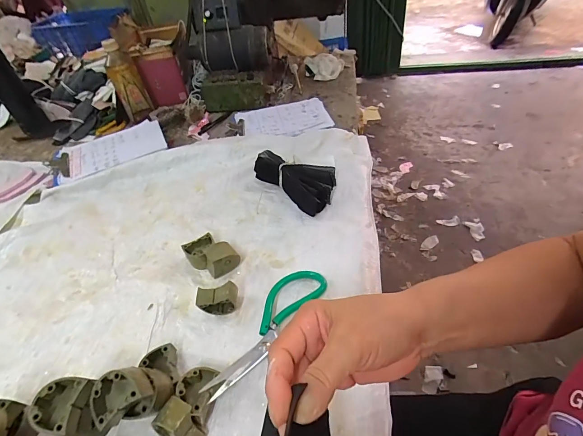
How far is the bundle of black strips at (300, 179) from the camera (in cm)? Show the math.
Opposite edges: (254, 164), (336, 185)
Real size: about 14.4 cm
Size in the image = sqrt((336 - 254)^2 + (185 - 164)^2) = 85 px
Focal length: about 330 px
Distance from the camera = focal length * real size / size in the image = 330 * 14.4 / 85 = 55.9 cm
